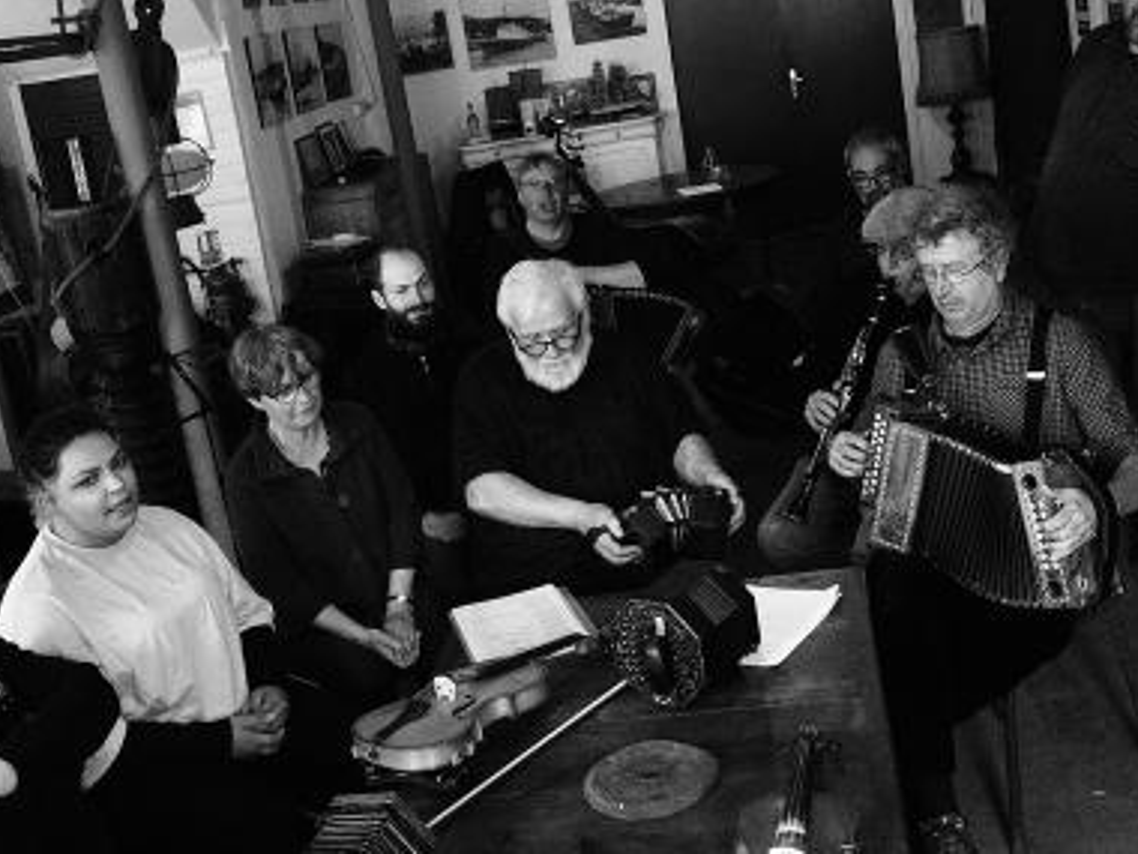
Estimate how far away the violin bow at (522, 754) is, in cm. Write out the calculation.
Endpoints: (426, 829), (627, 681)
Actual size: about 44.4 cm
Size in pixels = sqrt((627 - 426)^2 + (829 - 681)^2) = 250 px
Focal length: about 1480 px
Depth = focal length * actual size / size in pixels = 1480 * 44.4 / 250 = 262.8 cm
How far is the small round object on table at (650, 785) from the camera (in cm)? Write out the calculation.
Endpoints: (583, 786), (719, 773)
Actual size: about 23.0 cm
Size in pixels = sqrt((719 - 583)^2 + (786 - 773)^2) = 137 px
Depth = focal length * actual size / size in pixels = 1480 * 23.0 / 137 = 248.5 cm
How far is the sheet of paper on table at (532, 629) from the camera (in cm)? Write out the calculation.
Endpoints: (458, 638), (583, 609)
Actual size: about 27.4 cm
Size in pixels = sqrt((583 - 458)^2 + (638 - 609)^2) = 128 px
Depth = focal length * actual size / size in pixels = 1480 * 27.4 / 128 = 316.8 cm
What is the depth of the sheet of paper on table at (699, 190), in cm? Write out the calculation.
Endpoints: (677, 192), (722, 186)
Actual size: about 27.4 cm
Size in pixels = sqrt((722 - 677)^2 + (192 - 186)^2) = 45 px
Depth = focal length * actual size / size in pixels = 1480 * 27.4 / 45 = 901.2 cm
